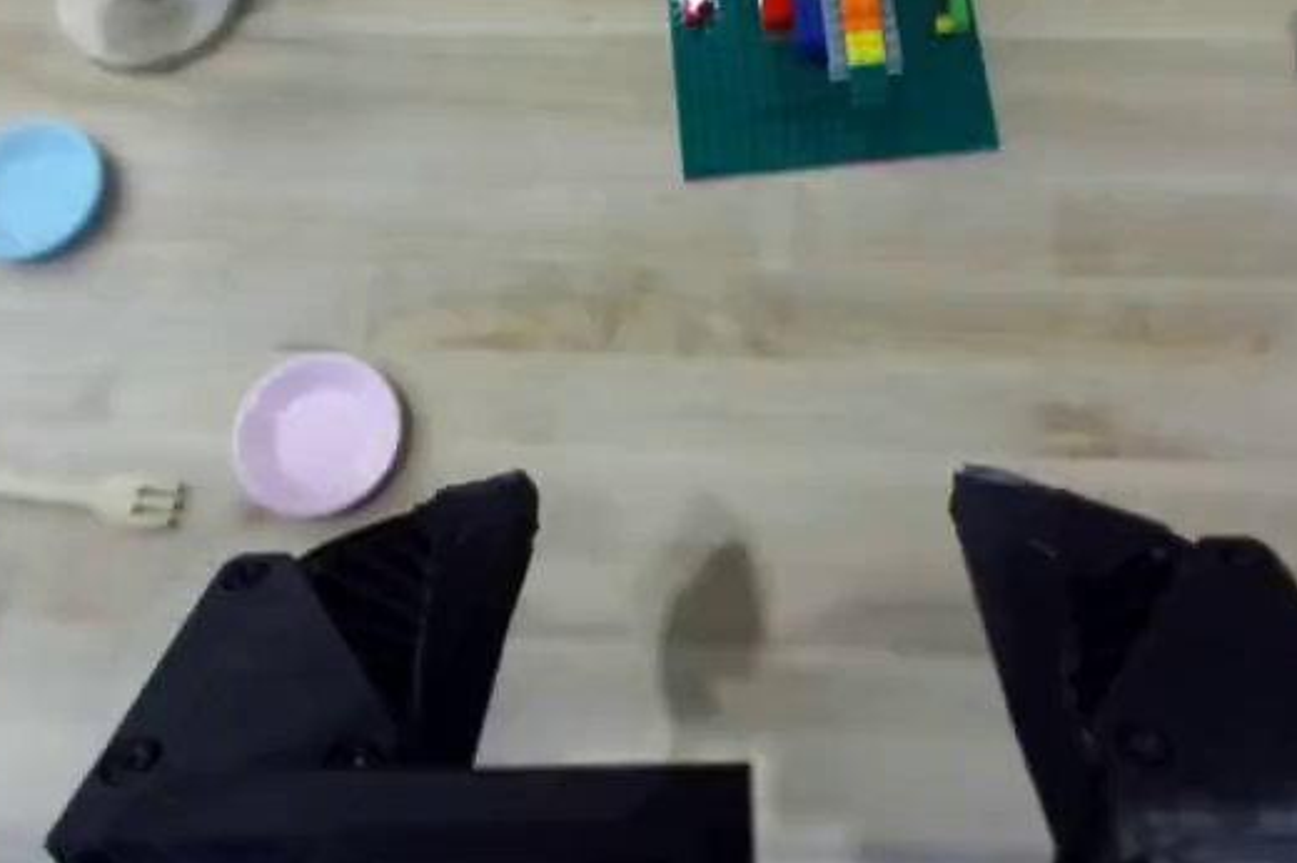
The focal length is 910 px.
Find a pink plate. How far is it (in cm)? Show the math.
Location: (318, 430)
Edges: (235, 436), (400, 436)
Size in the image = 400 - 235 = 165 px
Real size ≈ 7.9 cm
Distance = focal length × real size / size in the image = 910 × 7.9 / 165 = 43.6 cm
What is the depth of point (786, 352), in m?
0.438
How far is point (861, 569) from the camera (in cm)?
41.0
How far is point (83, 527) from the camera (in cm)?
43.0
